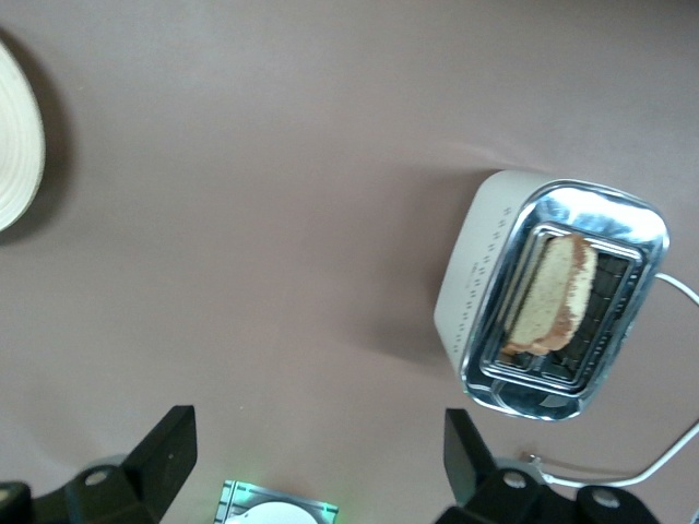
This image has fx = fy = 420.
What length does the bread at <552, 292> have?
Answer: 10.8cm
What's the spatial distance between the bread at <552, 292> and the toaster at <481, 274>?
Answer: 8.7cm
